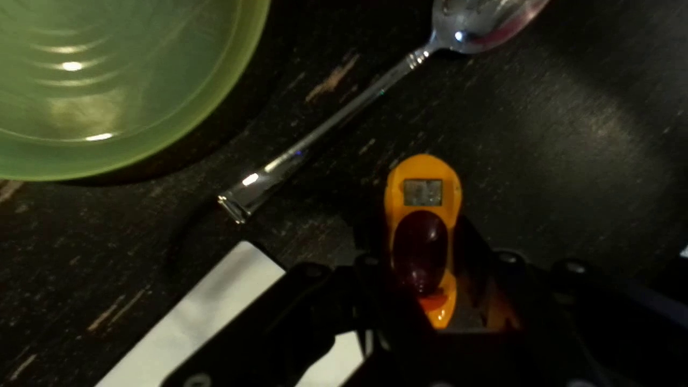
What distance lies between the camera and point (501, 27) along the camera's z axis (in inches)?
6.90

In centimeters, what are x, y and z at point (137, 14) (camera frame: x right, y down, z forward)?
(-9.2, -8.0, 17.4)

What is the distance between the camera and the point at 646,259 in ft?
0.70

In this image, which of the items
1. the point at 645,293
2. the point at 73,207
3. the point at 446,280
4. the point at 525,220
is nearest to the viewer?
the point at 645,293

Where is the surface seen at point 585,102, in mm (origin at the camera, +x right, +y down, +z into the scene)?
(122, -48, 203)

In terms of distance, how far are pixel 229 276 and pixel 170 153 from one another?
63 millimetres

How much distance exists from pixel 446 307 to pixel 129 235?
0.14 m

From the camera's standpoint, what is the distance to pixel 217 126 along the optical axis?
7.17 inches

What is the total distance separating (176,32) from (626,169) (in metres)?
0.23

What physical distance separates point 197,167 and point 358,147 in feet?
0.25

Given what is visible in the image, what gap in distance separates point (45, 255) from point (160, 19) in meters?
0.12

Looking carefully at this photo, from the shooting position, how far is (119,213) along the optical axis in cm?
17.9

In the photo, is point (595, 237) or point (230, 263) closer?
point (230, 263)

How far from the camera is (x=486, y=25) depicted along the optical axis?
0.586 ft

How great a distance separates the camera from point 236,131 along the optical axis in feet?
0.60

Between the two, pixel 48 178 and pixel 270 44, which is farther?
pixel 270 44

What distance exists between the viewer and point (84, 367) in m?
0.18

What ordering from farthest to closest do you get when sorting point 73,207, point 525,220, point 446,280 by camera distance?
1. point 525,220
2. point 73,207
3. point 446,280

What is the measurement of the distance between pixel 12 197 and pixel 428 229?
0.18 metres

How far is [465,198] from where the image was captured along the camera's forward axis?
199 millimetres

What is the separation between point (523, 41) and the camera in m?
0.20

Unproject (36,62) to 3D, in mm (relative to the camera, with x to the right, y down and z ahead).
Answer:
(-133, -57, 170)

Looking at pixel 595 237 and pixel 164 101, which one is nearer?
pixel 164 101
